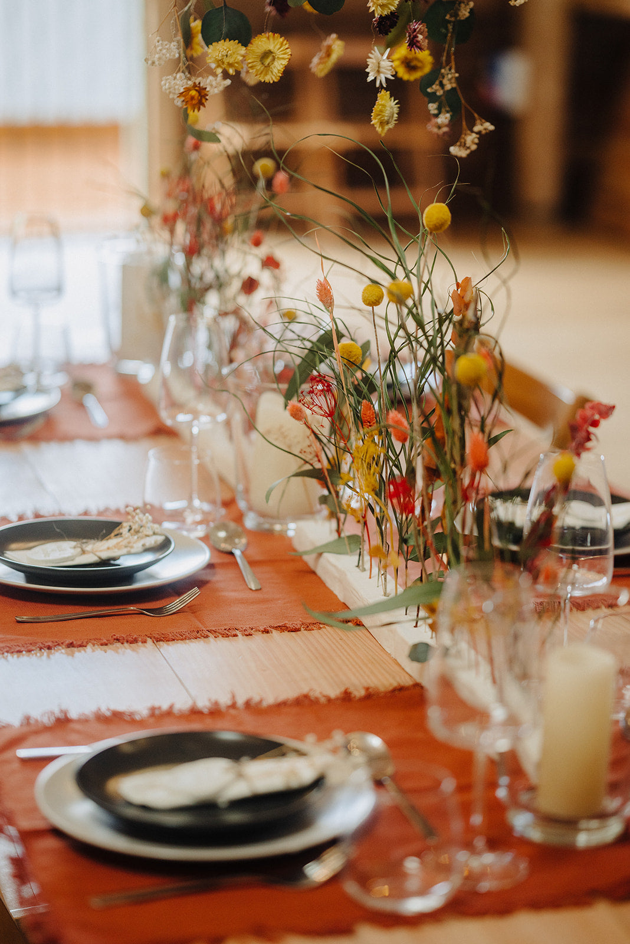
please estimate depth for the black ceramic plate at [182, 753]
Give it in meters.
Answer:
I'd estimate 1.32 metres.
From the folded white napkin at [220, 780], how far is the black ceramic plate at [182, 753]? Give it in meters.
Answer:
Best guess: 0.07 metres.
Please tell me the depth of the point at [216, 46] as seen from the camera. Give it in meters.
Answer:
Roughly 1.66 metres.
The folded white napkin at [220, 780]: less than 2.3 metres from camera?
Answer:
Yes.
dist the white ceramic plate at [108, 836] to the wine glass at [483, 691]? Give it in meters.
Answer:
That's roughly 0.31 metres.
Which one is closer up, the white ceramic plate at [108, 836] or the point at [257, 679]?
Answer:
The white ceramic plate at [108, 836] is in front.
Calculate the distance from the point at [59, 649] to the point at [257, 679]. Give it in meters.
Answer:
Around 0.21 metres.
